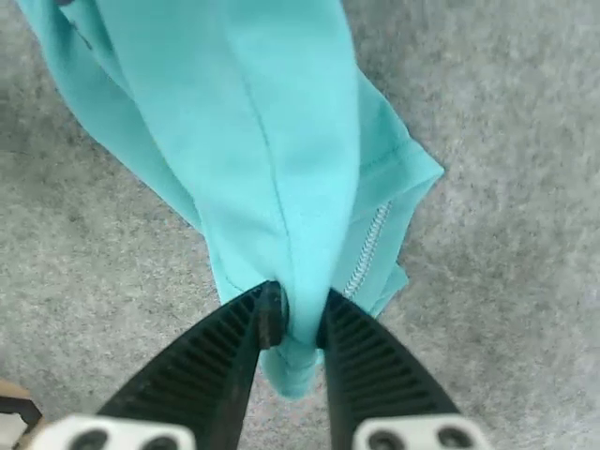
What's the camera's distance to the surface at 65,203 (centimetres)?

19.4cm

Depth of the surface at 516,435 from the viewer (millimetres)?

265mm

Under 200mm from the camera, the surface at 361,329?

yes

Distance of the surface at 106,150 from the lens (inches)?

7.3in

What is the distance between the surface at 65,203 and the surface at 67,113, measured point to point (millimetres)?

41mm

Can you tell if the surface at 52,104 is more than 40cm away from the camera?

no

